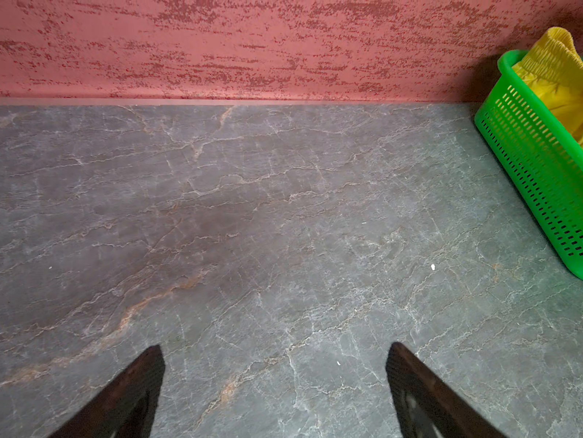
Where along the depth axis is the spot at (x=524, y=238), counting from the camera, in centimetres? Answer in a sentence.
Judging by eye, the spot at (x=524, y=238) is 38.2cm from the camera.
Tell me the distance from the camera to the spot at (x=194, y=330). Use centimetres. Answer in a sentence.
The spot at (x=194, y=330) sits 23.1cm from the camera.
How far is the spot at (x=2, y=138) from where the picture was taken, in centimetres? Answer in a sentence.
Measured from the camera, the spot at (x=2, y=138) is 26.9cm away.
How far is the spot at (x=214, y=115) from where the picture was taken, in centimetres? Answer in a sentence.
The camera sees the spot at (x=214, y=115) at a depth of 35.8cm.
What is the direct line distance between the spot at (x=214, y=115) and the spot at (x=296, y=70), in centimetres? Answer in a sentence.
The distance of the spot at (x=214, y=115) from the spot at (x=296, y=70) is about 14.8cm.
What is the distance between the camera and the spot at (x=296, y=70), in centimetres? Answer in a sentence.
Along the camera's viewing axis, the spot at (x=296, y=70) is 39.0cm out.
